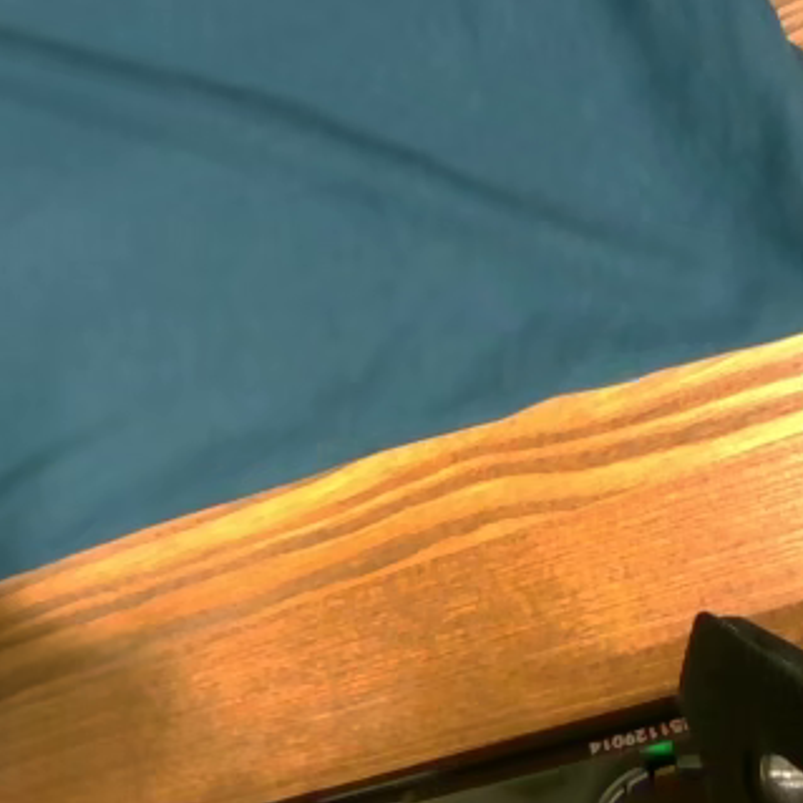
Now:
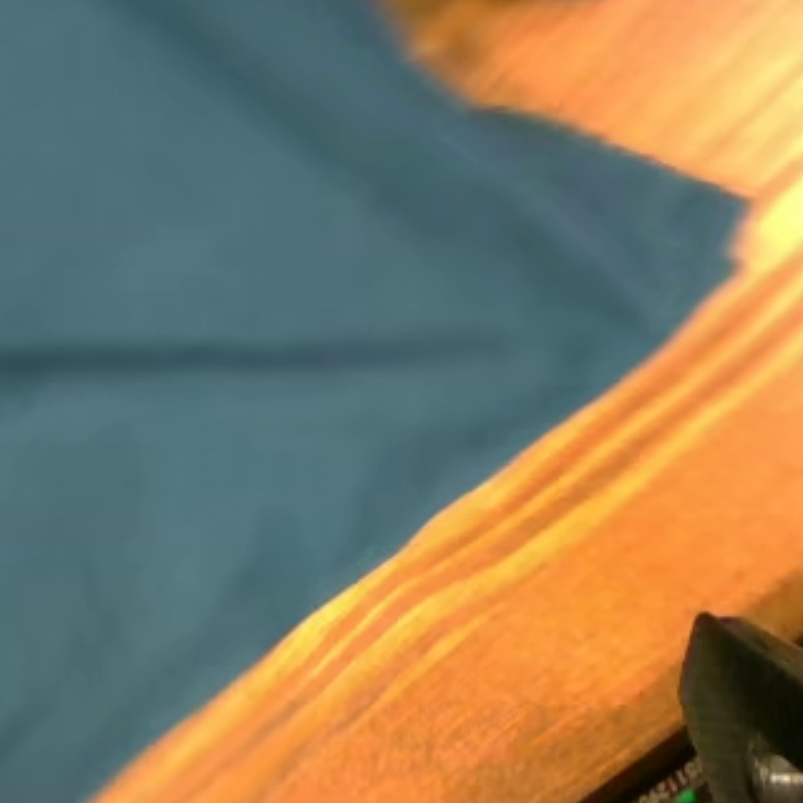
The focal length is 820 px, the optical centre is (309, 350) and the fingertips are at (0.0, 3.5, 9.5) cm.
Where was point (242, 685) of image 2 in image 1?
[284, 495]
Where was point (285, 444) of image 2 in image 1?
[441, 277]
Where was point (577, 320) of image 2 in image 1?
[775, 265]
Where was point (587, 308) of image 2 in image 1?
[792, 257]
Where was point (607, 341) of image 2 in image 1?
[792, 295]
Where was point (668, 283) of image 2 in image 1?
out of view
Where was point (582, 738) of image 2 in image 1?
[574, 670]
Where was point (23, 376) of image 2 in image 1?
[209, 121]
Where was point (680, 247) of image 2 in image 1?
out of view
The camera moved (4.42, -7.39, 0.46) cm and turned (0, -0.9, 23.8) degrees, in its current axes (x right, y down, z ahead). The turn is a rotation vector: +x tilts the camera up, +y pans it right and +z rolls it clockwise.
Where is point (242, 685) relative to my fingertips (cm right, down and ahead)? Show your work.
Same point in image 1: (284, 495)
Lens distortion: small
Without the rotation = (284, 495) rotated by (0, 0.9, -23.8) degrees = (357, 490)
Parallax in y = 490 - 685 = -195 px
Pixels from centre = 490 - 350 = 140 px
Depth = (focal length × move down - pixels from centre × move ahead) / parallax = (820 × (-7.39) - 140 × 0.46) / (-195) = (-6059.8 - 64.4) / (-195) = -6124.2 / (-195) = 31.4 cm
Right of the camera = (x - centre x) × depth / focal length = (242 - 309) × 31.4 / 820 = -2.6 cm
Down from the camera = (y - centre y) × depth / focal length = (685 - 350) × 31.4 / 820 = 12.8 cm
From the fingertips = (right, down, depth) - fingertips = (-2.6, 12.8, 31.4) - (0.0, 3.5, 9.5) = (-2.6, 9.3, 21.9) cm
Between the fingers? no
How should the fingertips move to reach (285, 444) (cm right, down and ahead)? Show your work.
Same point in image 1: (441, 277)
Lens distortion: small
Without the rotation = (441, 277) rotated by (0, 0.9, -23.8) degrees = (413, 227)
Parallax in y = 227 - 444 = -217 px
Pixels from centre = 227 - 350 = -123 px
Depth = (focal length × move down - pixels from centre × move ahead) / parallax = (820 × (-7.39) - (-123) × 0.46) / (-217) = (-6059.8 - (-56.58)) / (-217) = -6003.22 / (-217) = 27.7 cm
Right of the camera = (x - centre x) × depth / focal length = (285 - 309) × 27.7 / 820 = -0.8 cm
Down from the camera = (y - centre y) × depth / focal length = (444 - 350) × 27.7 / 820 = 3.2 cm
From the fingertips = (right, down, depth) - fingertips = (-0.8, 3.2, 27.7) - (0.0, 3.5, 9.5) = (-0.8, -0.3, 18.2) cm
Between the fingers? no
